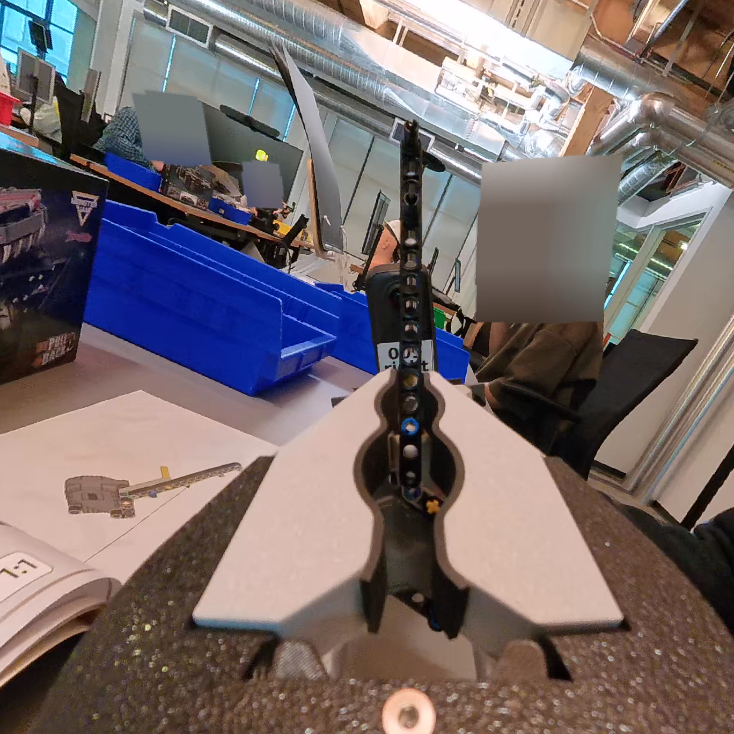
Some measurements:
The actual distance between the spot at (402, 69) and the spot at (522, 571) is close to 6.26 m.
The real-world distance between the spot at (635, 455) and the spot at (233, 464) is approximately 4.39 m.
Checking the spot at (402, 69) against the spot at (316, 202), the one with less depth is the spot at (316, 202).
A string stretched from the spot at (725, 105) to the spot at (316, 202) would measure 3.35 m.
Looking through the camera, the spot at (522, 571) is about 0.07 m away.
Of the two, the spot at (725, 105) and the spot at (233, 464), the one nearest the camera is the spot at (233, 464).
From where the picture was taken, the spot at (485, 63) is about 4.63 m away.
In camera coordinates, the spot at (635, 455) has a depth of 3.74 m.
